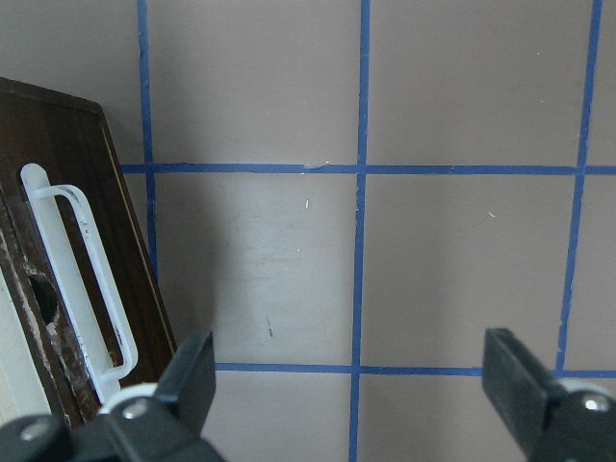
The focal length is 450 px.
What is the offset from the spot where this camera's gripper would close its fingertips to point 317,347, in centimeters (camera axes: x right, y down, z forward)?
(-1.0, 10.0, 36.9)

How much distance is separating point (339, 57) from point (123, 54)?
23.1cm

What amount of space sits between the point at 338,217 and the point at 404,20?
217 millimetres

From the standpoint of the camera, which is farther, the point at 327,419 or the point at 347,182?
the point at 327,419

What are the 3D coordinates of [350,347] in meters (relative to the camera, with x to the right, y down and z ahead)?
(0.041, 0.139, 0.526)

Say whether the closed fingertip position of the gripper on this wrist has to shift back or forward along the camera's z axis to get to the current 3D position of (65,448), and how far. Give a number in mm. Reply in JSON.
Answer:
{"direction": "back", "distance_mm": 66}

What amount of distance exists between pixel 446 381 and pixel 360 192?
0.806 feet

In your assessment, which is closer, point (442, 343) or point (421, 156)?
point (421, 156)

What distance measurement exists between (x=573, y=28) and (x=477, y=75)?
0.11m

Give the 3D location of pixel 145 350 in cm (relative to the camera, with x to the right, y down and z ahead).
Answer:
(-17.3, 12.4, 45.8)

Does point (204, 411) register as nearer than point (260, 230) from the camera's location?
Yes

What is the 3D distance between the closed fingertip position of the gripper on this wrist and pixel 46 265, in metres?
0.28

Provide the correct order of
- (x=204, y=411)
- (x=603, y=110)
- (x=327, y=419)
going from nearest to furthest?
(x=204, y=411), (x=603, y=110), (x=327, y=419)

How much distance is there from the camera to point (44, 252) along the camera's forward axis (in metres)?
0.34

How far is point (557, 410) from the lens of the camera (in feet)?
0.34

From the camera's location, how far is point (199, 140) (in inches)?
19.47

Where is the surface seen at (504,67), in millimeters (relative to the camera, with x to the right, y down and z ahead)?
(198, -169, 472)

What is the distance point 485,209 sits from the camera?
49.6 cm

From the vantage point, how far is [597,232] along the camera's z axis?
0.49 meters

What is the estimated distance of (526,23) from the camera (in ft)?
1.52

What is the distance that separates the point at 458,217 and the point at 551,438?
43.6 centimetres

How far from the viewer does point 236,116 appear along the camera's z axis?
489mm

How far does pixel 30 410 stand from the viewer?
0.30 metres

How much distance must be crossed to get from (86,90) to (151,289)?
0.748 ft

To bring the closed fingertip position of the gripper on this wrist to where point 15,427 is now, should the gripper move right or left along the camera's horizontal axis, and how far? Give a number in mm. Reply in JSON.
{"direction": "left", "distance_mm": 73}

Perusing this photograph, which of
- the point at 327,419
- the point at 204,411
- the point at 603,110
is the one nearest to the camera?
the point at 204,411

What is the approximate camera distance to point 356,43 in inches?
18.64
